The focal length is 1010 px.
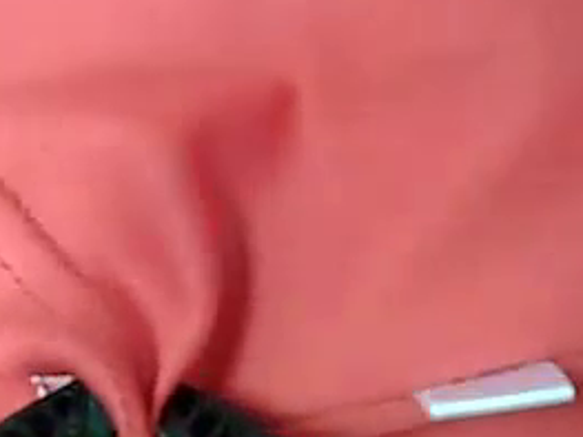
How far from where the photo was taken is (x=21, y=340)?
127 millimetres

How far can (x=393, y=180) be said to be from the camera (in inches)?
5.47

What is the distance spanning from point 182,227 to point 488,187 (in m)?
0.04

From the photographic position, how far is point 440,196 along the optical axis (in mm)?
139

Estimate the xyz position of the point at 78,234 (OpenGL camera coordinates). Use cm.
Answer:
(-2.8, -0.2, -13.1)

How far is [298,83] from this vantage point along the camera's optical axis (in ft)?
0.45

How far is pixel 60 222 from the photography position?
131 mm

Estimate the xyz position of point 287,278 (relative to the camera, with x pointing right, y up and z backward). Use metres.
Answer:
(-0.001, -0.008, -0.139)

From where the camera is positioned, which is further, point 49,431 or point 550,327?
point 550,327

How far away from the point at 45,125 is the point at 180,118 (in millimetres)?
18

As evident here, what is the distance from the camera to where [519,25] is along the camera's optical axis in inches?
5.43

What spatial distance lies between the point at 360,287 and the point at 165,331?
0.090 ft

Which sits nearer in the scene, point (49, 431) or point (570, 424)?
point (49, 431)

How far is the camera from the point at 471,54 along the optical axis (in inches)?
5.44

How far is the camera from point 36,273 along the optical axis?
129 millimetres

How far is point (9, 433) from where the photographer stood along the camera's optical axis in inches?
4.45

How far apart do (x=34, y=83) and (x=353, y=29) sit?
43 mm

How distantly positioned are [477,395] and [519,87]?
0.137 feet

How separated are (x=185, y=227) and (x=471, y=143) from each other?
0.04 m

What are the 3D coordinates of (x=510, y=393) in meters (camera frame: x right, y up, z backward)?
(0.029, -0.024, -0.141)
